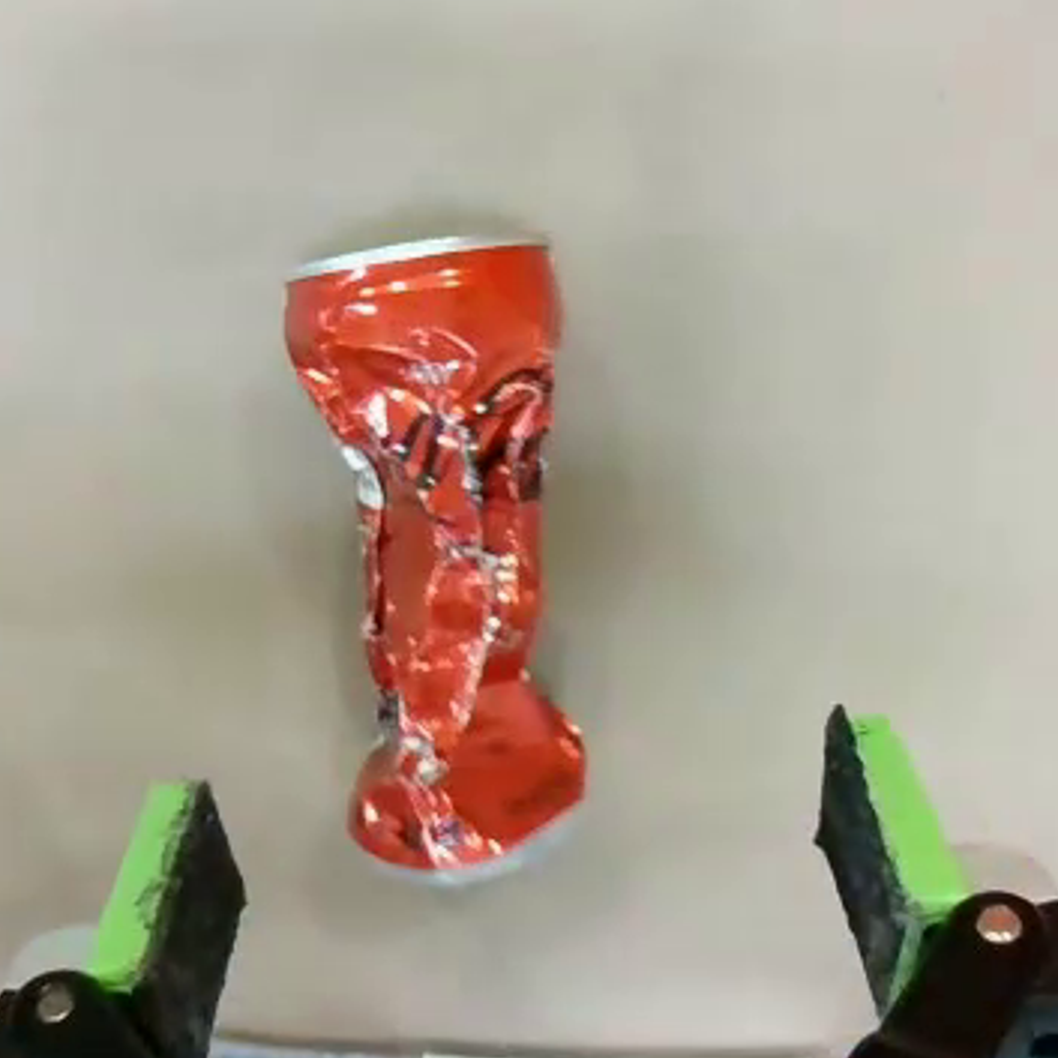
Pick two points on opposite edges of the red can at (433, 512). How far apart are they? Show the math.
True span ≈ 11.3 cm
Opposite edges: (418, 245), (454, 870)
Apparent span = √((454 - 418)² + (870 - 245)²) = 626 px
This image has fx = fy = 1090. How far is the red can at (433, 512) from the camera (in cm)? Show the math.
Depth = focal length × true span / apparent span = 1090 × 11.3 / 626 = 19.7 cm
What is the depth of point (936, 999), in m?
0.082
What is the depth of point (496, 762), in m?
0.201
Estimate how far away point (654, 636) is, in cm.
24.1
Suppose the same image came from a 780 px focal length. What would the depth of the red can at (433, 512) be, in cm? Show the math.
Depth = focal length × true span / apparent span = 780 × 11.3 / 626 = 14.1 cm
